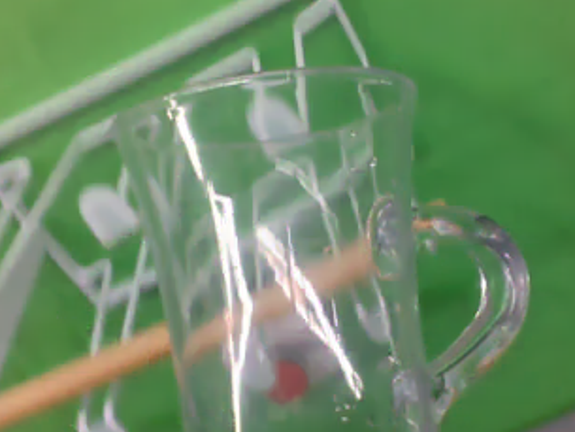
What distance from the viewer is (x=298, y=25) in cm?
46.8

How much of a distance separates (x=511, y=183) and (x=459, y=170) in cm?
3.8

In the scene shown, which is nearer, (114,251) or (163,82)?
(163,82)

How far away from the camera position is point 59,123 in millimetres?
490

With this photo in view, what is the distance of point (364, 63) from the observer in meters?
0.484

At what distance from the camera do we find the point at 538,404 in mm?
664

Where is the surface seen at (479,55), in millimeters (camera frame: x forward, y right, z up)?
(488, 111, 93)

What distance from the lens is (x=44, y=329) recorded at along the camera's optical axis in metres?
0.585

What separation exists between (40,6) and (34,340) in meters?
0.241

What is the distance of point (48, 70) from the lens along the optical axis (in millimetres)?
472

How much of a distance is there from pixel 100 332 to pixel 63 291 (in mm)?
43

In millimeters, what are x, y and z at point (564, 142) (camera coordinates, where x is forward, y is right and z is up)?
(527, 174, 46)

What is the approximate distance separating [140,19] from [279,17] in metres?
0.074

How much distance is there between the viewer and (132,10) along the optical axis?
45.7 cm

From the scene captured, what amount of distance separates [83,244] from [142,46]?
14.2 centimetres

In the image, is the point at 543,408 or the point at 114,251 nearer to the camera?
the point at 114,251

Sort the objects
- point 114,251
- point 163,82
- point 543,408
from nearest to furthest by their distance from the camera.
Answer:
point 163,82 → point 114,251 → point 543,408

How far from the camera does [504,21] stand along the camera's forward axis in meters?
0.476

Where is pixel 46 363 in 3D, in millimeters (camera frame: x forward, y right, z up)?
(604, -168, -103)

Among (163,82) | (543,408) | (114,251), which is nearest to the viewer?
(163,82)

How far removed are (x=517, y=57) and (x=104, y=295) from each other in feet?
0.993

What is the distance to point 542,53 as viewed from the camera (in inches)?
19.27
